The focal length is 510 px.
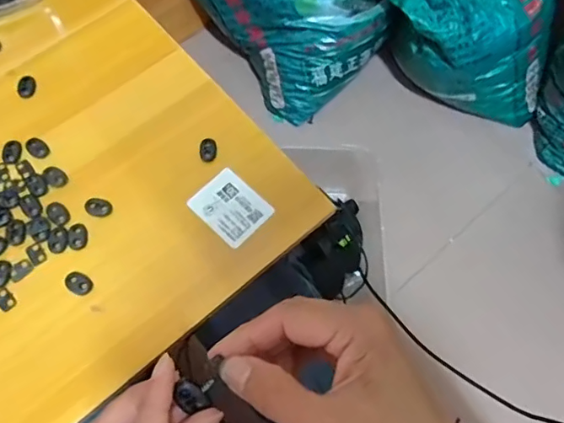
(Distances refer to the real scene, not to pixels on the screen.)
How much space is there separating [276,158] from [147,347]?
18.8cm

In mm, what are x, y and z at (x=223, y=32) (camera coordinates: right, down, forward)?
(-115, -354, 1009)

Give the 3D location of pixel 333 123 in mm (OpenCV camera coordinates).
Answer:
(117, -202, 1175)

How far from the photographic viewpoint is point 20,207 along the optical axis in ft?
1.367

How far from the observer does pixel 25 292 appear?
394 mm

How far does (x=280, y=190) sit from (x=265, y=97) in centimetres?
65.0

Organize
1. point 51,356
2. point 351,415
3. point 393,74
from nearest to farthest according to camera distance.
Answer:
point 351,415 → point 51,356 → point 393,74

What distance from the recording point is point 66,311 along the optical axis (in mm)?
390

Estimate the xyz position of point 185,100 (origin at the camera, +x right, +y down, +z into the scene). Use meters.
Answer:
(-0.089, -0.103, 0.471)

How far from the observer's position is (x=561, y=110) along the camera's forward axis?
0.977 metres

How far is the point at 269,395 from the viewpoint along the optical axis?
0.238m

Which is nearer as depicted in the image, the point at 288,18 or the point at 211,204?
the point at 211,204

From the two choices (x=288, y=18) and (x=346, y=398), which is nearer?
(x=346, y=398)

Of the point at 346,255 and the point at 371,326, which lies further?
the point at 346,255

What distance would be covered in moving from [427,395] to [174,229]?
0.248m

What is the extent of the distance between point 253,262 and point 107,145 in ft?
0.549

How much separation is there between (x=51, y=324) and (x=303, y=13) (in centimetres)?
71.3

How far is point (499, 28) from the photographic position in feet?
2.845

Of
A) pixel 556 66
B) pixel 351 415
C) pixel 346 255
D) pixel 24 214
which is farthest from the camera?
pixel 556 66

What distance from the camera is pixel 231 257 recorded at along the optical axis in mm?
415

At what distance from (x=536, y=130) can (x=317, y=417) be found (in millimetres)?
985

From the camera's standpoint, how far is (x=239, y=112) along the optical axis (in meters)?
0.463

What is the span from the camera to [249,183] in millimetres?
439
